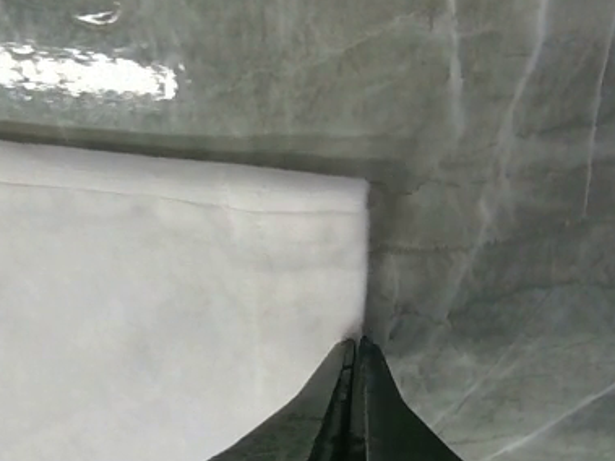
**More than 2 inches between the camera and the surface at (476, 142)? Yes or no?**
yes

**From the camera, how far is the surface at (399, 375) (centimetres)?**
15.6

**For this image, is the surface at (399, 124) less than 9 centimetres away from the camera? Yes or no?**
no

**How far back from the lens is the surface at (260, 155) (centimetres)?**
12.5

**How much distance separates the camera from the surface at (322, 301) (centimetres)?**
14.4

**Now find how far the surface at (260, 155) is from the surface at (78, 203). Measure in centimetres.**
4.0

